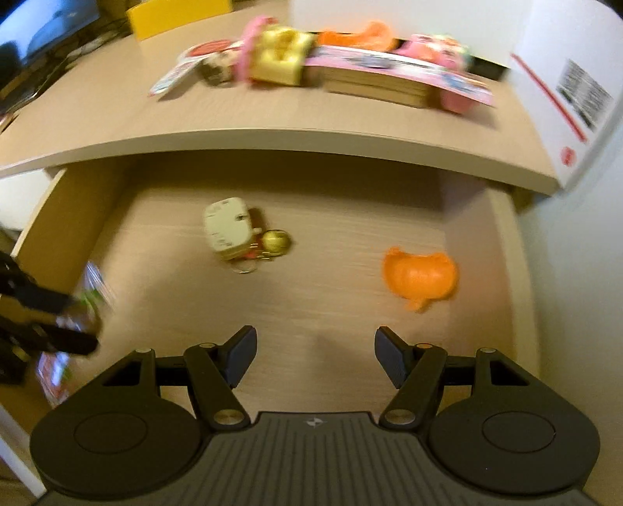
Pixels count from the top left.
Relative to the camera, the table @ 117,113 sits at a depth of 19 centimetres.
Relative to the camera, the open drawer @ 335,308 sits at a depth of 23 centimetres.
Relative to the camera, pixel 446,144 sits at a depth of 14 centimetres.
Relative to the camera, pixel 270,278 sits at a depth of 24 centimetres.
